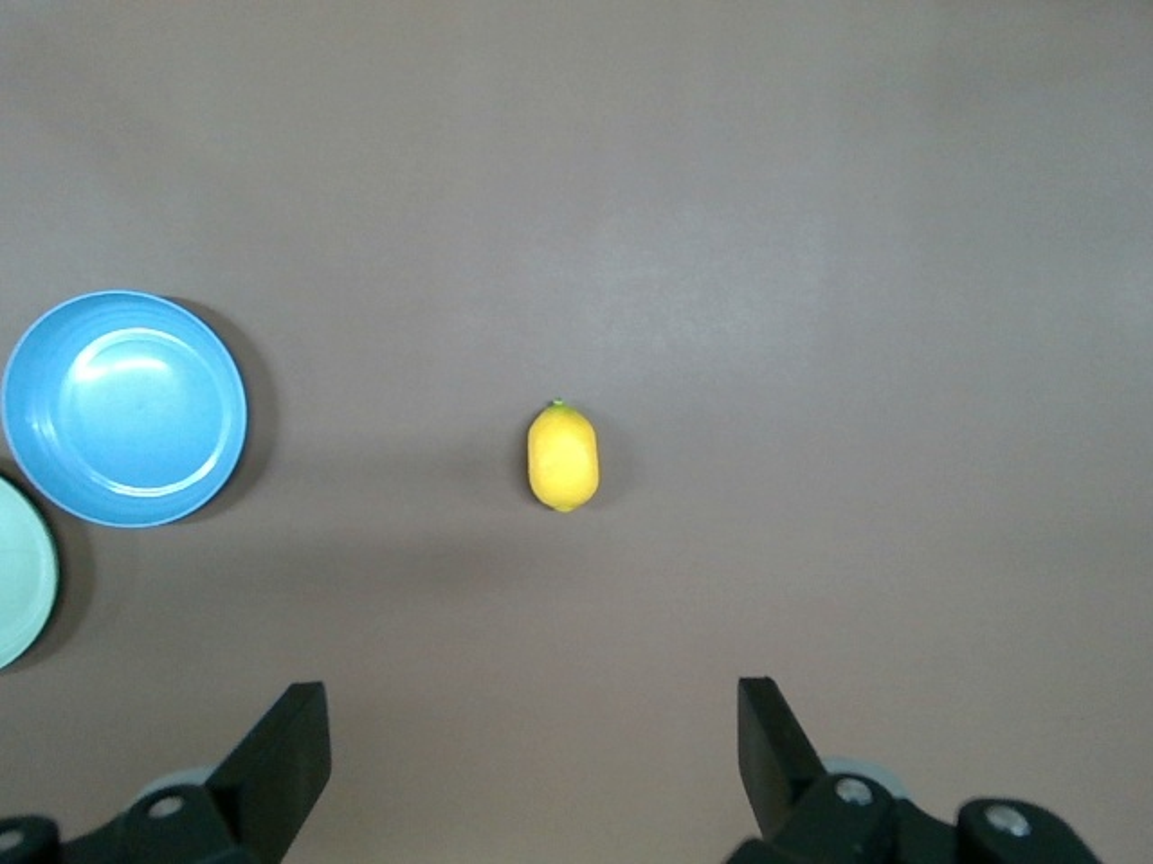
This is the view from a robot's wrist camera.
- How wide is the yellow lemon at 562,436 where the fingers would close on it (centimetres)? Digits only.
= 5.5
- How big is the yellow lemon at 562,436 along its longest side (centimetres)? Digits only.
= 9.0
